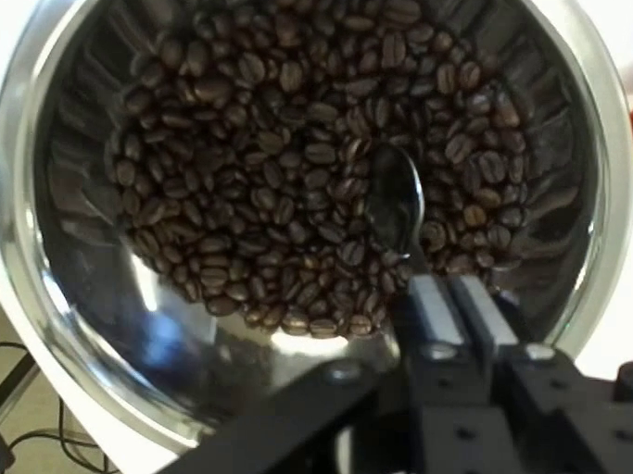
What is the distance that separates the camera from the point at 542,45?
20.1cm

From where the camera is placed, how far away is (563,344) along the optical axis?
8.45 inches

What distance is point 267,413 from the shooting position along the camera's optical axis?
10.7cm

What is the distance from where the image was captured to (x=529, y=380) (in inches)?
4.80

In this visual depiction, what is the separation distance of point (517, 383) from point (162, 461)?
0.906ft

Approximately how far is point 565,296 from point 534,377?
10.2 centimetres

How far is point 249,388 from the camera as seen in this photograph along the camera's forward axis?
10.06 inches

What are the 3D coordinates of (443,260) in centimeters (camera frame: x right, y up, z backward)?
(4.7, -0.9, -25.1)

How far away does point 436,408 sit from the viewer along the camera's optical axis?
0.340 ft

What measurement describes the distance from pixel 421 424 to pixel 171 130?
0.579 ft

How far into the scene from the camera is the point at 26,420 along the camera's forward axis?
1399 millimetres

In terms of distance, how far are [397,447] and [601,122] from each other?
0.127 meters

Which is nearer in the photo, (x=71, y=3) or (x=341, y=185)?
(x=71, y=3)

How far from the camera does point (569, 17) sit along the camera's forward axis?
19.3 cm

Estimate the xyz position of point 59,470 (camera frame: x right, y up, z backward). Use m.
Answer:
(-0.545, -0.498, -1.441)

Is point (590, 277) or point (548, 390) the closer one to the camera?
point (548, 390)

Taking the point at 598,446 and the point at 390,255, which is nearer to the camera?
the point at 598,446

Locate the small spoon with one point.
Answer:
[397, 194]
